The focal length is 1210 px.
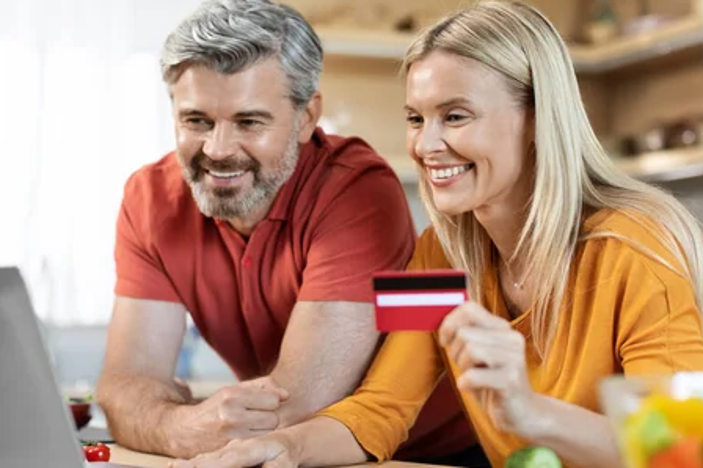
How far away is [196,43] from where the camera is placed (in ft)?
6.70

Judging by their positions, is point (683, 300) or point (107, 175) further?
point (107, 175)

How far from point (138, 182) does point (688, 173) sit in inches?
93.7

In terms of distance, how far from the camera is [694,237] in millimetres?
1633

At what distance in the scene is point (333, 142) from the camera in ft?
7.53

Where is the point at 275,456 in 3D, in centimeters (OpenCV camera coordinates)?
(-10, 28, 151)

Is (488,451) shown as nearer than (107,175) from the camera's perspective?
Yes

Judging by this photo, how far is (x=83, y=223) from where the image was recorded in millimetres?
4124

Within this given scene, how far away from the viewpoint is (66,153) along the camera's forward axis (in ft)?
13.4

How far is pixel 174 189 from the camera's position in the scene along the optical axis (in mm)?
2264

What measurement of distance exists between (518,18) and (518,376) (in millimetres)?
646

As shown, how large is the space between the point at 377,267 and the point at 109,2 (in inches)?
96.5

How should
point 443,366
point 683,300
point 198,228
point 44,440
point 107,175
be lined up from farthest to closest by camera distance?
point 107,175 > point 198,228 > point 443,366 > point 683,300 > point 44,440

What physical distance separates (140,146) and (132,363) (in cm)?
219

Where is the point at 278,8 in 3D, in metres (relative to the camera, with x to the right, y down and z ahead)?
(-0.13, -0.40, 2.14)

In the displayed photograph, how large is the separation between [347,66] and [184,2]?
643 mm

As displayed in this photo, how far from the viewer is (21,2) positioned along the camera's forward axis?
4028 mm

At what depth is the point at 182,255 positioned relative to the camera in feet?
7.20

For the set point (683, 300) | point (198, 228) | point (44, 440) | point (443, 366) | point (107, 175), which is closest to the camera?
point (44, 440)

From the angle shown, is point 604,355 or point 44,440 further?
point 604,355

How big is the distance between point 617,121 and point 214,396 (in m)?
3.39

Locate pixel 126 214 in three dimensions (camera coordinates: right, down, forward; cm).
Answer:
(-43, -4, 227)

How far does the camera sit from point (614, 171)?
174cm
